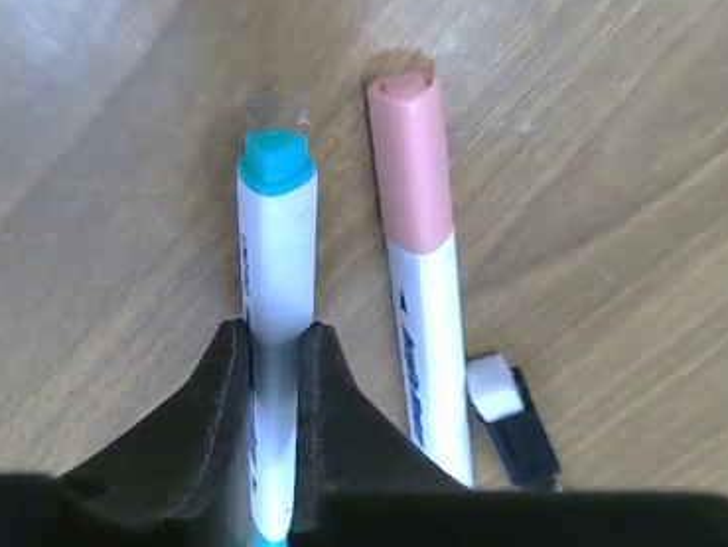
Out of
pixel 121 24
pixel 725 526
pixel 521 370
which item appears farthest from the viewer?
pixel 521 370

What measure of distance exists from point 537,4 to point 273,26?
0.04 meters

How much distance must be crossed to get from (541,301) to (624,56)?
0.05 meters

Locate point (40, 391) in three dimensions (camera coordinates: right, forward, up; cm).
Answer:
(-7.1, 16.5, -2.6)

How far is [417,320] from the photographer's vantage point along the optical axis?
0.15m

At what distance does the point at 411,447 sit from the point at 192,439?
0.082 ft

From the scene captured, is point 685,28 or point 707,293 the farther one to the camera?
point 707,293

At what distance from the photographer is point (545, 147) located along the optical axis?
0.14m

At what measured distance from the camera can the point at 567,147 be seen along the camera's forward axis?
0.14 meters

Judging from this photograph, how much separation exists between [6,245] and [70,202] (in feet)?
0.05

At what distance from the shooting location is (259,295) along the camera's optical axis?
134 mm

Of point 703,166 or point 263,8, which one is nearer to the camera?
point 263,8

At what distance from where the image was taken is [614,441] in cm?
19.1

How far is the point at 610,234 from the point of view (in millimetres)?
155

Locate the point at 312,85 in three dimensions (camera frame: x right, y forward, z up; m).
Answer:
(-0.009, 0.131, 0.032)

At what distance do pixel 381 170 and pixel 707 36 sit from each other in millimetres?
60

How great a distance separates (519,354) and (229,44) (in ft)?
0.30

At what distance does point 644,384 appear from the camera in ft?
0.59

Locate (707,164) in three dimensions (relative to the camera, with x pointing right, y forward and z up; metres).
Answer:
(0.064, 0.148, 0.021)

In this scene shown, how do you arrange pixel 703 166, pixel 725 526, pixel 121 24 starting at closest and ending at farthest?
pixel 725 526 → pixel 121 24 → pixel 703 166

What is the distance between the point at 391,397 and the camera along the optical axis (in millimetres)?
175

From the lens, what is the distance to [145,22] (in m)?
0.12

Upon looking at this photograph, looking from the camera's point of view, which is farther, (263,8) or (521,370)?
(521,370)
